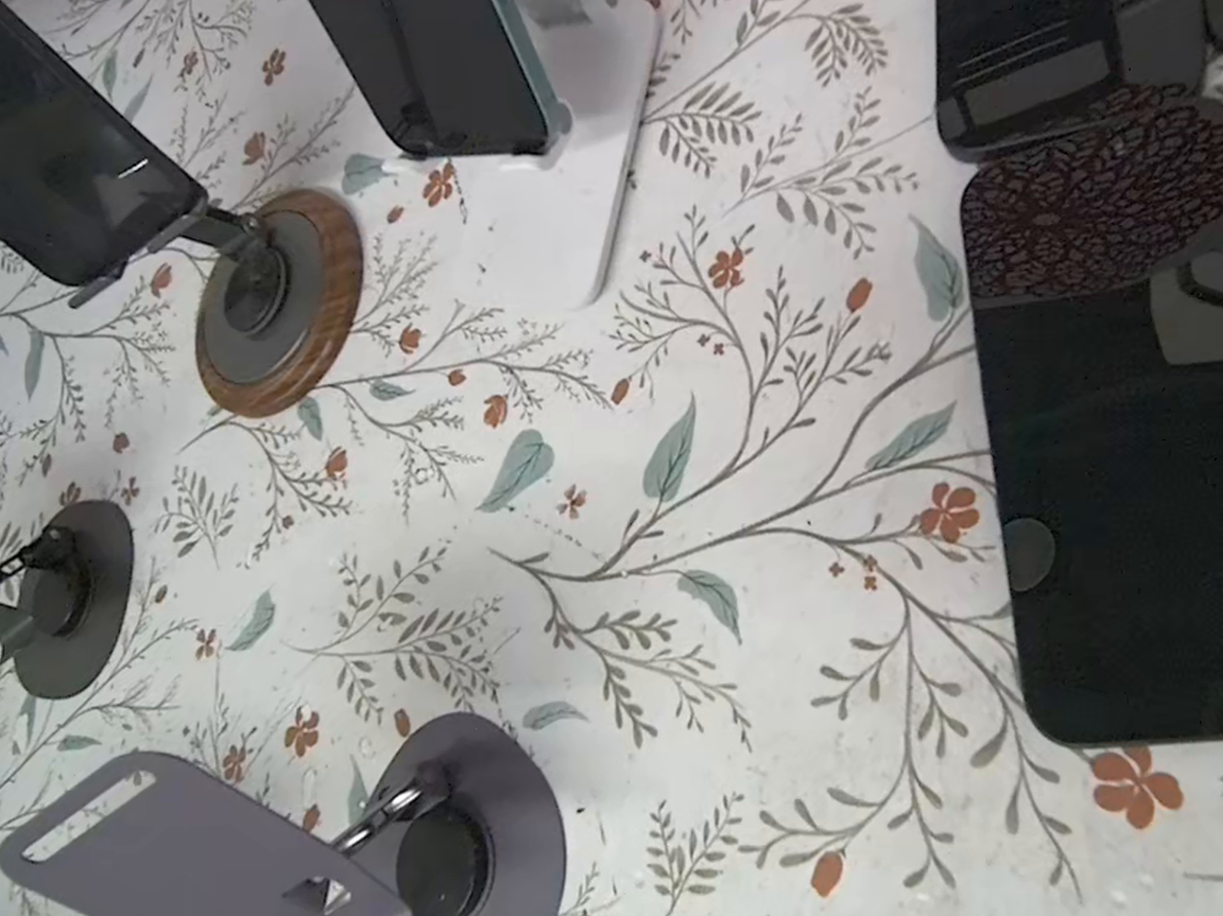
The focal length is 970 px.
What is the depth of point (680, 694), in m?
0.285
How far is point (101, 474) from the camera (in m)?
0.445
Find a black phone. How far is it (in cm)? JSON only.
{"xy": [1176, 577], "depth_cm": 22.6}
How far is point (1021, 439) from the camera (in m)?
0.250
